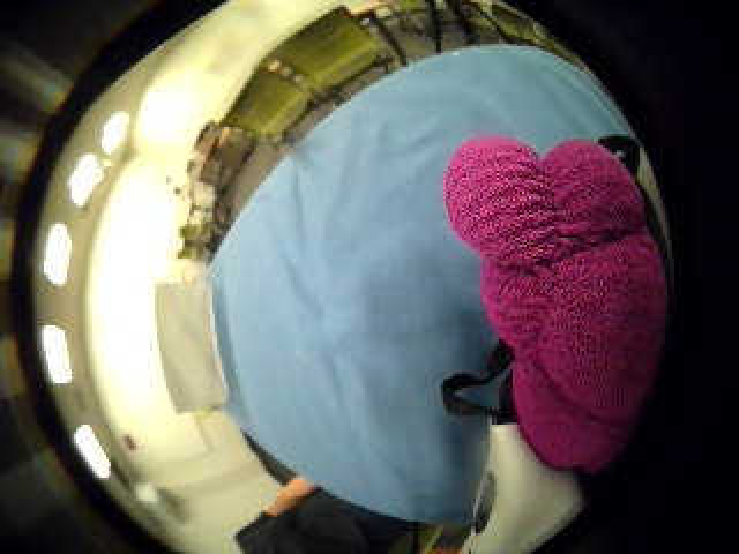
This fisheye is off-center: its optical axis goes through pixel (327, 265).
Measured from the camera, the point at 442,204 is 12 cm away.
